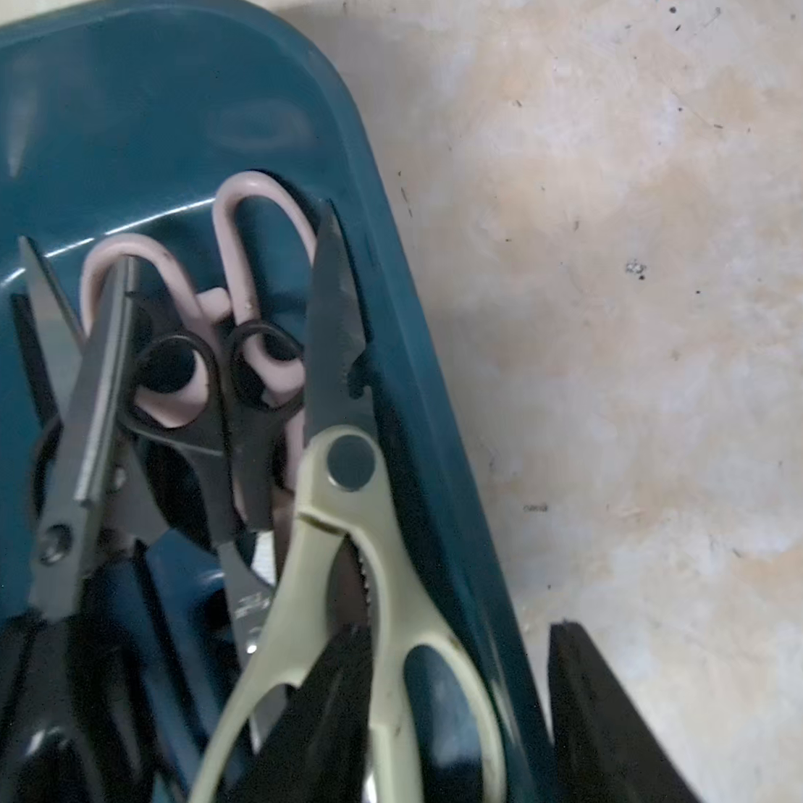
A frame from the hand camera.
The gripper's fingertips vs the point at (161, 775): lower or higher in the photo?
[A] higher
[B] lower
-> [A] higher
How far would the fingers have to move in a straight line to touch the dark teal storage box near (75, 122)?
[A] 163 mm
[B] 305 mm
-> [A] 163 mm
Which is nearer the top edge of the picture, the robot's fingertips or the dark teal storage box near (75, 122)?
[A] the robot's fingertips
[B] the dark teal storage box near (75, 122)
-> [B] the dark teal storage box near (75, 122)
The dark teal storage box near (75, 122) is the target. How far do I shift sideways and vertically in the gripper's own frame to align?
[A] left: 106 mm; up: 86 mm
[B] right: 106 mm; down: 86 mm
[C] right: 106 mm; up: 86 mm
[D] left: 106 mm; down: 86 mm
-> [A] left: 106 mm; up: 86 mm
